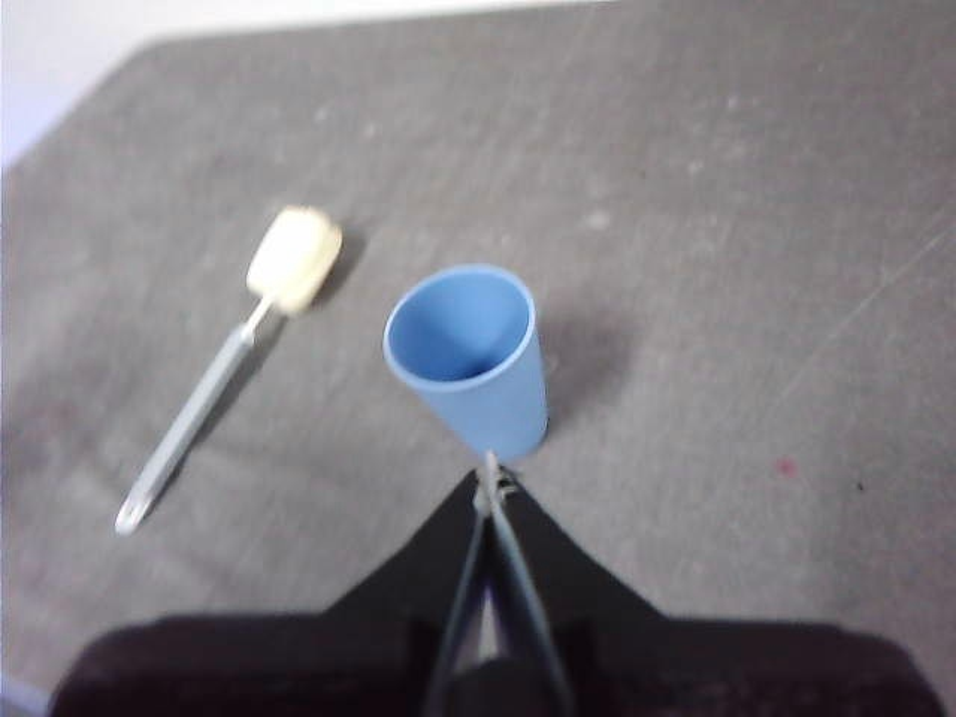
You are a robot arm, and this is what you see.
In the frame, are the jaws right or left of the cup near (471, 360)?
Right.
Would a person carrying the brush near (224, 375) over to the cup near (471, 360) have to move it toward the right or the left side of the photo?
Right.
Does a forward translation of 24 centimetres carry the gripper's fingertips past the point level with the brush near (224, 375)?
No.
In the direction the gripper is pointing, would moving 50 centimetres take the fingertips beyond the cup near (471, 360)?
Yes.
